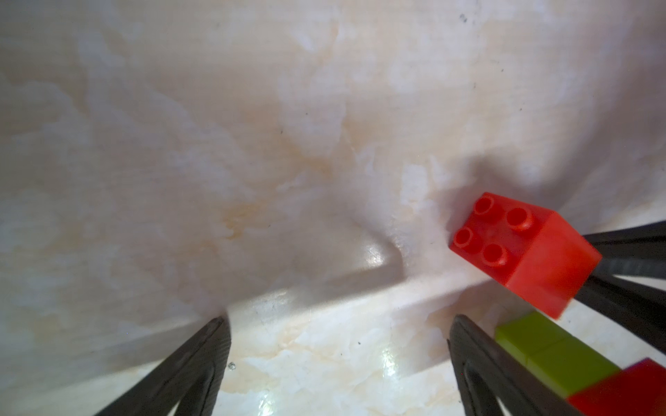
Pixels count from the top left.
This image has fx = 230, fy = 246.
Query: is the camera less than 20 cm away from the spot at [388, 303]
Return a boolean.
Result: true
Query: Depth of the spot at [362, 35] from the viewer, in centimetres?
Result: 8.6
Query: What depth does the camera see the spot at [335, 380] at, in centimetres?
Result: 12.0
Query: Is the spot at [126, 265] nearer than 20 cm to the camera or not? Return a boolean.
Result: true
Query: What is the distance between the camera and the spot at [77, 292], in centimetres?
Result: 8.3
